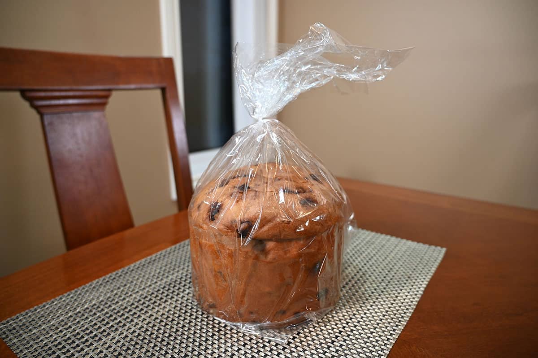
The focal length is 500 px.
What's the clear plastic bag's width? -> About 16cm.
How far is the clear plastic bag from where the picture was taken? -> About 51cm.
